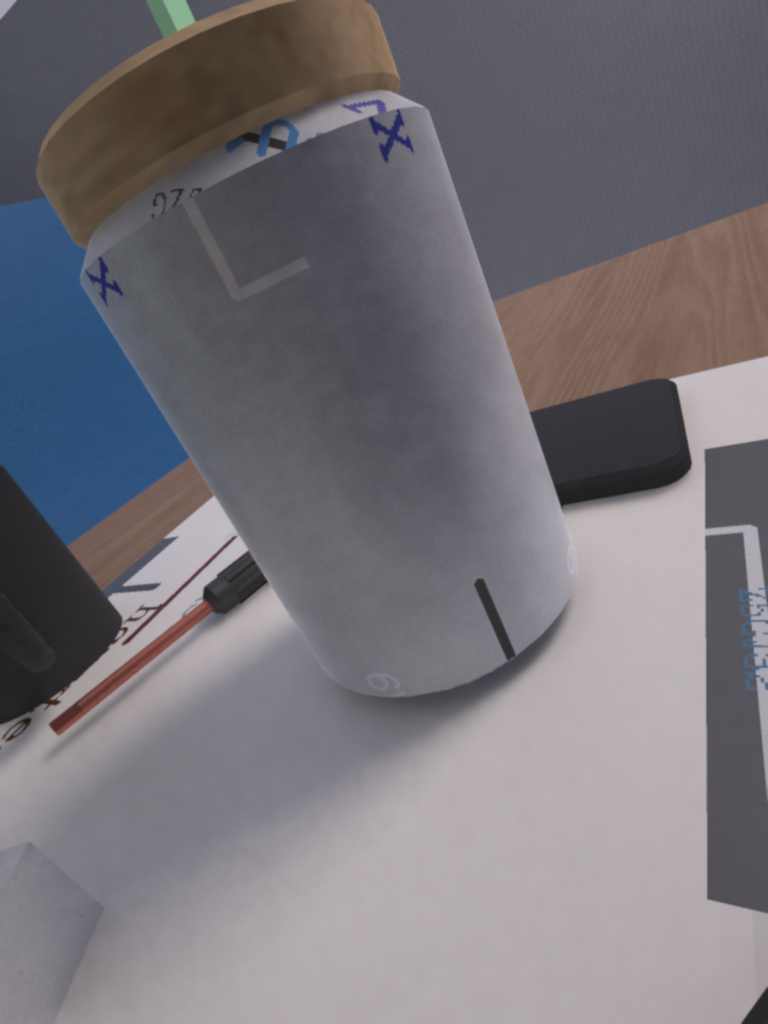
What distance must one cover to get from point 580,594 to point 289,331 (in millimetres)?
101

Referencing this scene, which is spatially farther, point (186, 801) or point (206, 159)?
point (186, 801)

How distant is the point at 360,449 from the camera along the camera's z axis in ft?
0.34

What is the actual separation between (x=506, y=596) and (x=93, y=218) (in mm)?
109

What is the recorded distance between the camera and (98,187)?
0.09 meters

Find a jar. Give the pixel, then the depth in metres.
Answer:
(320, 336), 0.096 metres

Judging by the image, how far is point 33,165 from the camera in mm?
3171

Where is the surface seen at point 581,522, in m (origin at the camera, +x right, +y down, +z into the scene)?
(0.062, 0.003, 0.176)

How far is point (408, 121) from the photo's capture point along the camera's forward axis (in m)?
0.10

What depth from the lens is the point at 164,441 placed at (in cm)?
70.1

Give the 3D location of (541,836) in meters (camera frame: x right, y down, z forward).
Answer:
(0.028, 0.057, 0.099)

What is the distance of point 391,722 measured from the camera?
13.7cm

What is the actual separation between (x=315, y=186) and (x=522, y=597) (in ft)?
0.30

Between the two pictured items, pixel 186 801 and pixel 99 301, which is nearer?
pixel 99 301

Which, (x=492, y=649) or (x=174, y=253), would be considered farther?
(x=492, y=649)

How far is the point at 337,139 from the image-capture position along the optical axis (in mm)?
88

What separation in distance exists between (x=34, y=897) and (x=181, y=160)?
5.52 inches

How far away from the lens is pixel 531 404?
28.7cm
